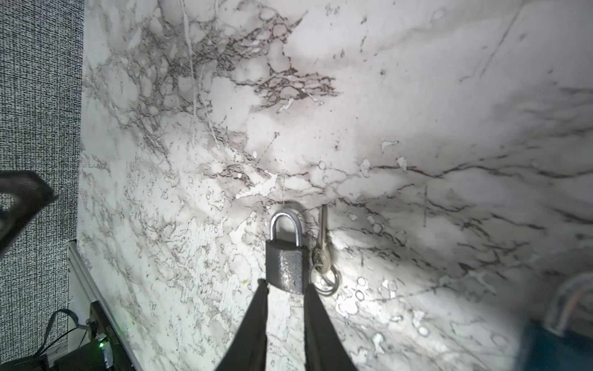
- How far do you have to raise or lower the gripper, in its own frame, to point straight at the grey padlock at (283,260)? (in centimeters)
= down by 2.2
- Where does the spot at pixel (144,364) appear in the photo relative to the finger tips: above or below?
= below
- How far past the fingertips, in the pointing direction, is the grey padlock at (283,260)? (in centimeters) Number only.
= 3.9
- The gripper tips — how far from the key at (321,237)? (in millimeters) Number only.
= 49
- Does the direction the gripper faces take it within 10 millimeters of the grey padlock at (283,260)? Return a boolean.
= false
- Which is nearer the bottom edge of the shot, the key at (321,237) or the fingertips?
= the fingertips
